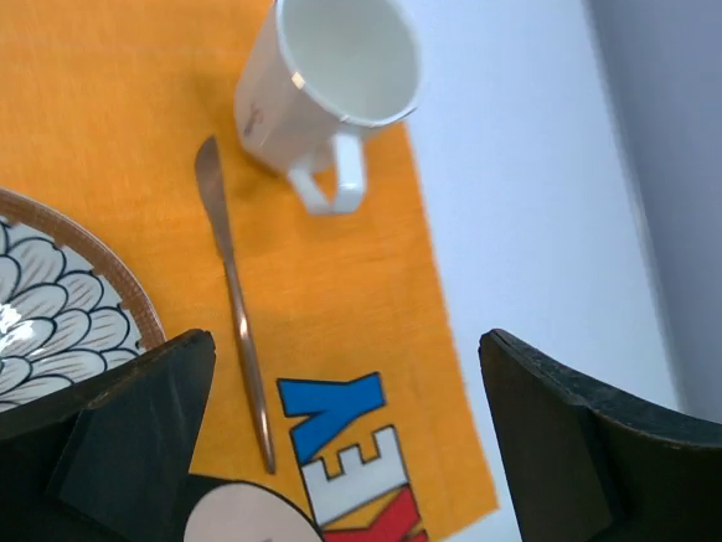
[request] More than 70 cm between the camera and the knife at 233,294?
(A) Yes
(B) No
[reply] (B)
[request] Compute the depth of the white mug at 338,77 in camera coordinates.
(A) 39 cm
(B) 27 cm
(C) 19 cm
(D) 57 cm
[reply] (B)
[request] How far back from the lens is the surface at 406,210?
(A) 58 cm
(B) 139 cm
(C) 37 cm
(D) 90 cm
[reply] (C)
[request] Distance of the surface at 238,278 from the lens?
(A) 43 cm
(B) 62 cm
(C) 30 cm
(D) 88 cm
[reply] (C)
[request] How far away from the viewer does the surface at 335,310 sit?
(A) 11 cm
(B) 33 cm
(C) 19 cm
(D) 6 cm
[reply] (B)
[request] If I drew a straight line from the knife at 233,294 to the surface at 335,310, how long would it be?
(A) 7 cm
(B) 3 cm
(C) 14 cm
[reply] (A)
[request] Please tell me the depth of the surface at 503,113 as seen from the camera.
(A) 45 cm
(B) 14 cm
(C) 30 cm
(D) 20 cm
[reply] (A)
